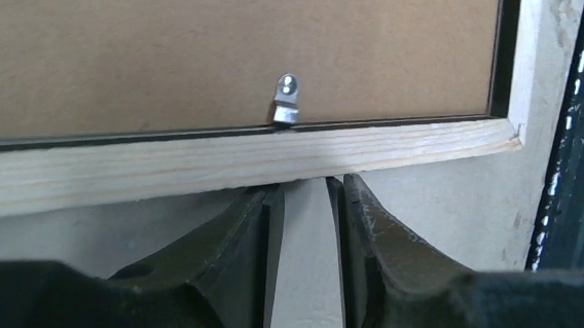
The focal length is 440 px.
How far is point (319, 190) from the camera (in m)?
0.163
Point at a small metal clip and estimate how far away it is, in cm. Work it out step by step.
Pixel: (286, 111)
Endpoints: (285, 74), (285, 125)
Apparent span = 125 − 74 = 51 px
Actual span ≈ 1.6 cm
Distance from the camera = focal length × actual span ÷ apparent span = 440 × 1.6 ÷ 51 = 13.8 cm
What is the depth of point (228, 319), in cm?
7.3
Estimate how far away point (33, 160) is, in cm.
10.3
